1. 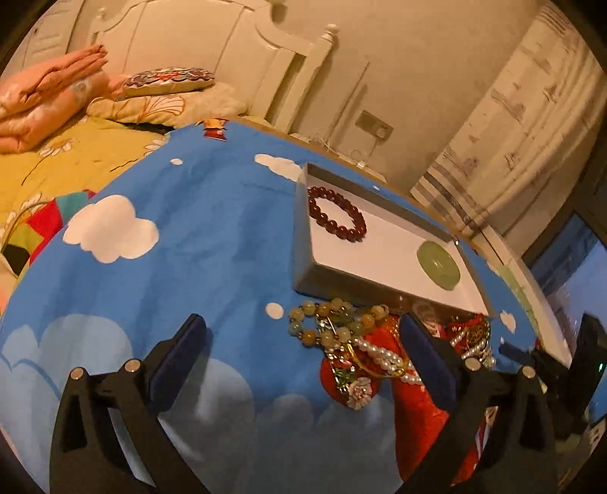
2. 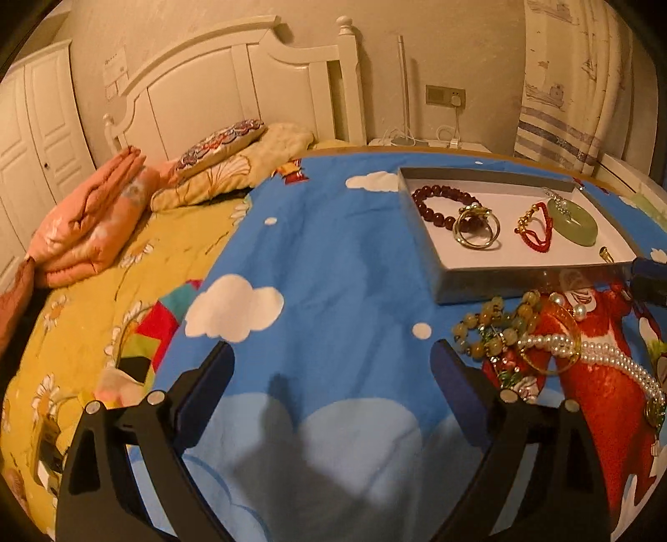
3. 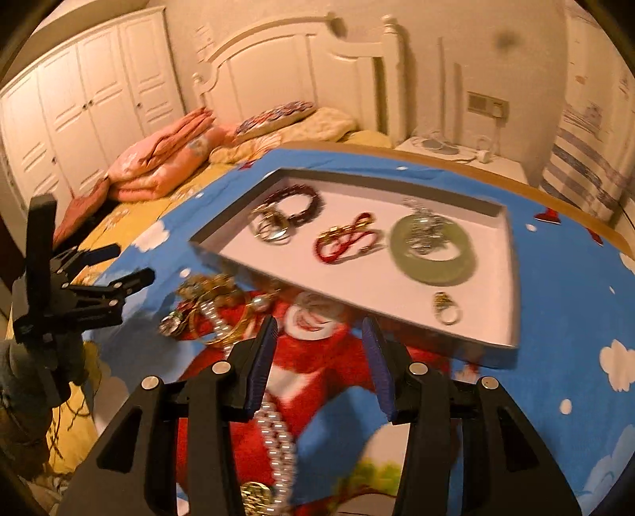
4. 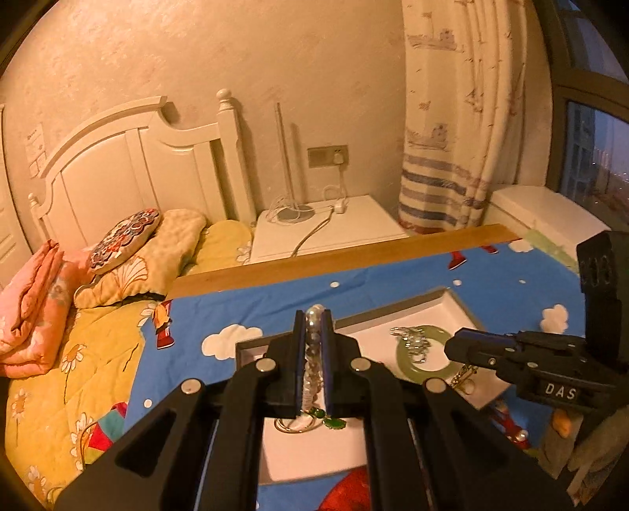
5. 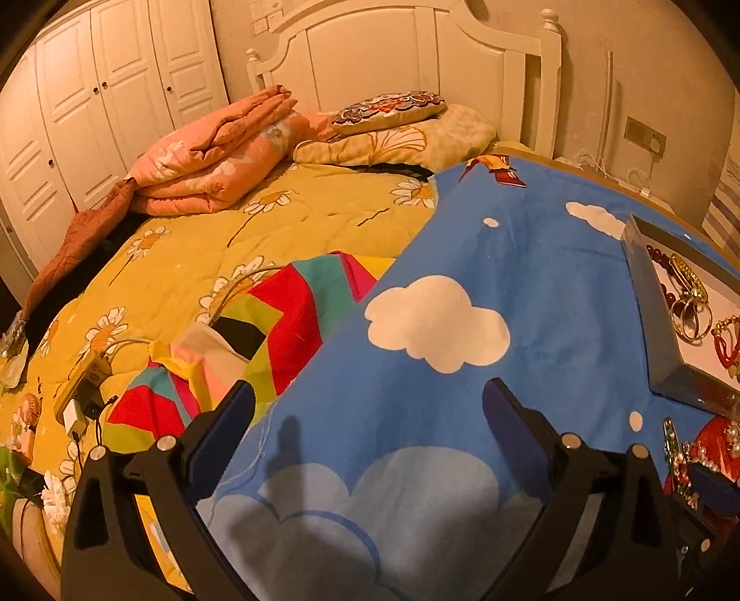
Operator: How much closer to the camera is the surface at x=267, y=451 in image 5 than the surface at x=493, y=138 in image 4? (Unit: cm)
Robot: 30.4 cm
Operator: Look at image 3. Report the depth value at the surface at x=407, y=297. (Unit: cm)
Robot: around 18.1 cm
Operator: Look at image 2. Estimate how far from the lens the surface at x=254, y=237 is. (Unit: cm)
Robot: around 23.5 cm
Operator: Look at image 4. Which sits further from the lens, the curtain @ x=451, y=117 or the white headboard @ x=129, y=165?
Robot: the white headboard
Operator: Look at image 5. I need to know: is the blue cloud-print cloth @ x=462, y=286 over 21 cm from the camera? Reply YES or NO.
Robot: NO
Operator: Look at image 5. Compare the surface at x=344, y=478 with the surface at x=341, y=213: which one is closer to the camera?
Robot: the surface at x=344, y=478
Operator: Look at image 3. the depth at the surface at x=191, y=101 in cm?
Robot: around 159.2 cm
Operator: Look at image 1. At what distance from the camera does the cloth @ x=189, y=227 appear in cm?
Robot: around 16.5 cm
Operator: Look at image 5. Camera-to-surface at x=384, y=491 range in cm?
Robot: around 9.8 cm
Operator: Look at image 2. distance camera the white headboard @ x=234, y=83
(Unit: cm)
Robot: around 83.7 cm
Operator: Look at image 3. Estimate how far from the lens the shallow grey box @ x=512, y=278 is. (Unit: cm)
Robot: around 14.6 cm
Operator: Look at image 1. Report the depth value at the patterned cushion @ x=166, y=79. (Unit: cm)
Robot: around 53.4 cm
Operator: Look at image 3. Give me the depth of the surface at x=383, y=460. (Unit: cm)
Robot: around 10.3 cm
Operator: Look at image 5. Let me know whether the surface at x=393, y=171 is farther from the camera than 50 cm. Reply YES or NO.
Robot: YES
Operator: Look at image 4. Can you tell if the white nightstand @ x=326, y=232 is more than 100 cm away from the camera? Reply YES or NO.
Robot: NO
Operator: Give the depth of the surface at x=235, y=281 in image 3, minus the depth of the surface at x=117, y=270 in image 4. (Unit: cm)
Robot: -44.9 cm
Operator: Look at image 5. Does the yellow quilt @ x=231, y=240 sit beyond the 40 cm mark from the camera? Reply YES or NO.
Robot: YES
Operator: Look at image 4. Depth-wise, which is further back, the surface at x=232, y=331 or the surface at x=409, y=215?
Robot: the surface at x=409, y=215
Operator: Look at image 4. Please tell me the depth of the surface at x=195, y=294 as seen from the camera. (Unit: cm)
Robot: around 39.7 cm
